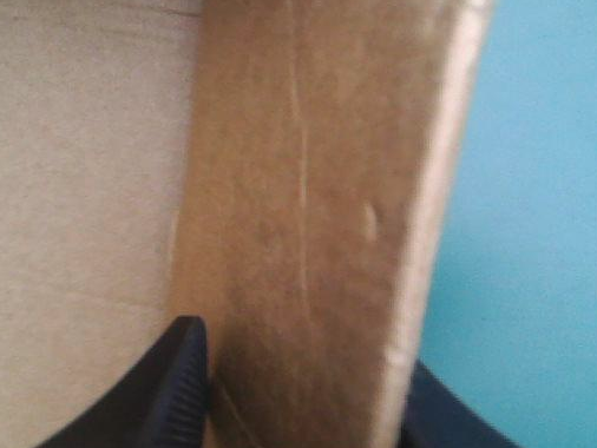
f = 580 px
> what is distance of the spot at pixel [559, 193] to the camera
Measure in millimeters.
171mm
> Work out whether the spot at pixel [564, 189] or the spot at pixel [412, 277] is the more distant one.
The spot at pixel [564, 189]
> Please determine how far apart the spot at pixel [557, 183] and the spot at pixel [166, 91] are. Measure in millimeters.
114mm
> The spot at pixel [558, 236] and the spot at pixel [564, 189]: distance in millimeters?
14mm
